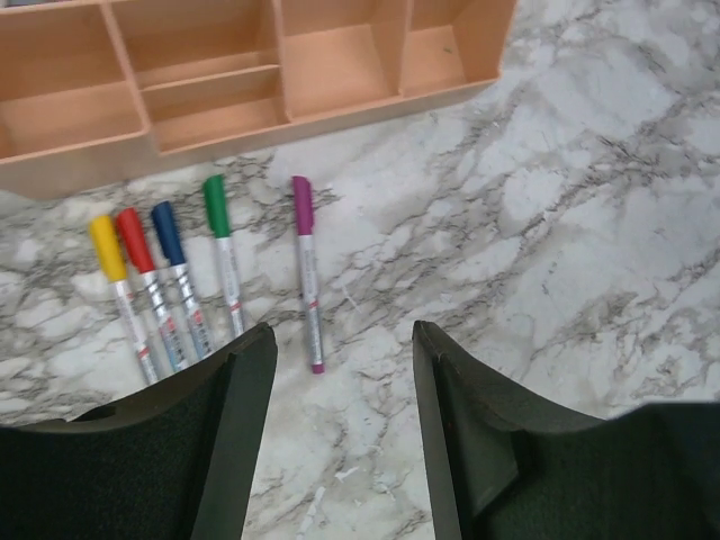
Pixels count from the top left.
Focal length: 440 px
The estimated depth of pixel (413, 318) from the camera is 35 centimeters.
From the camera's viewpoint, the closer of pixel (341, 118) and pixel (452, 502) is pixel (452, 502).
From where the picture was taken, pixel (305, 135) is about 31 centimeters away.
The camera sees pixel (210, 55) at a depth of 27 centimeters.
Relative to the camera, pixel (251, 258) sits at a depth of 31 centimeters.
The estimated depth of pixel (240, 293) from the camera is 30 centimeters.
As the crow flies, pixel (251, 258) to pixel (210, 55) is 13 centimeters.
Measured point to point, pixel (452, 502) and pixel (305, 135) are 27 centimeters apart.
